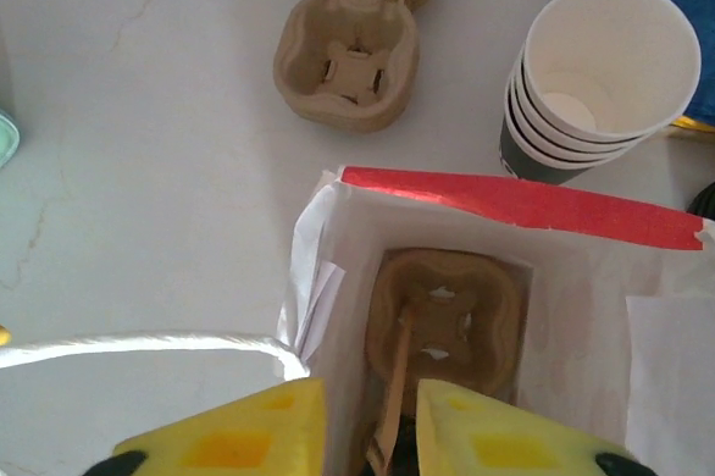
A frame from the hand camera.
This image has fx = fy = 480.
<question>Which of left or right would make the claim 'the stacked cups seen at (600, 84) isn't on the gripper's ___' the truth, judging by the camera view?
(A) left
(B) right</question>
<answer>(A) left</answer>
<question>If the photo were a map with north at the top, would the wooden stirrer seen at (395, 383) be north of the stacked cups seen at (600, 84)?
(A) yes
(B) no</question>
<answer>(B) no</answer>
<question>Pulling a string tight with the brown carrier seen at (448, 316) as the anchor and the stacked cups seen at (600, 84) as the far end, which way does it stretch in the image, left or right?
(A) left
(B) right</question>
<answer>(B) right</answer>
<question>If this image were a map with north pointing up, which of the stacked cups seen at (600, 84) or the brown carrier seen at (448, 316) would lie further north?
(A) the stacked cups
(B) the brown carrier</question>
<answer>(A) the stacked cups</answer>
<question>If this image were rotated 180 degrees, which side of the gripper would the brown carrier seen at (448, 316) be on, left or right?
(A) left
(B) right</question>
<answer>(A) left</answer>
